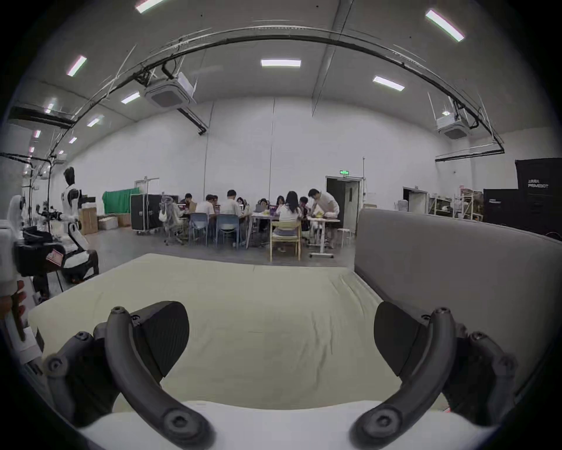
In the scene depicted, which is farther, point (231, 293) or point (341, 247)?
point (341, 247)

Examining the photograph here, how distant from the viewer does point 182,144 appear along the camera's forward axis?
5586mm

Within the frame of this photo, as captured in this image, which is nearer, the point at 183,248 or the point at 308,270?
the point at 308,270

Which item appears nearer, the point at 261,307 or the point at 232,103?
the point at 261,307

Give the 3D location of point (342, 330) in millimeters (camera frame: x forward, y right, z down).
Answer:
(590, 264, 446)

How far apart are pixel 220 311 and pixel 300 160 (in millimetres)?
5858

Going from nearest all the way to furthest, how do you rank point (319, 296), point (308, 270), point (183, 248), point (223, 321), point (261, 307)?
1. point (223, 321)
2. point (261, 307)
3. point (319, 296)
4. point (308, 270)
5. point (183, 248)

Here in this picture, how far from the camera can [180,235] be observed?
4.034 metres

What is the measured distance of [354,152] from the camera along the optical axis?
5714mm

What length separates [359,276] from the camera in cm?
117.0

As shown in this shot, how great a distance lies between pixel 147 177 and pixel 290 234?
7.096 metres

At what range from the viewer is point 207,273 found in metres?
1.105

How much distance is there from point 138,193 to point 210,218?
18.188 ft

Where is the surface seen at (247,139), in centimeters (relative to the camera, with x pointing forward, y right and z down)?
(562.5, -125.2, -319.9)

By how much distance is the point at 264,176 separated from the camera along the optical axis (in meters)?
5.819

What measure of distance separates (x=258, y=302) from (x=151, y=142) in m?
8.550

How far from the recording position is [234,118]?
549.3cm

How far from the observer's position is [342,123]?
5541mm

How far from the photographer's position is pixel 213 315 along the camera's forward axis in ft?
2.165

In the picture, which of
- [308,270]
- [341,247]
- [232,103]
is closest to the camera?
[308,270]

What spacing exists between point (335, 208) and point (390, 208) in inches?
163.24

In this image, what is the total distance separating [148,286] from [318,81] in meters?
6.475

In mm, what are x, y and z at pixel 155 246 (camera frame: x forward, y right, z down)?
(3177, -2940, 500)
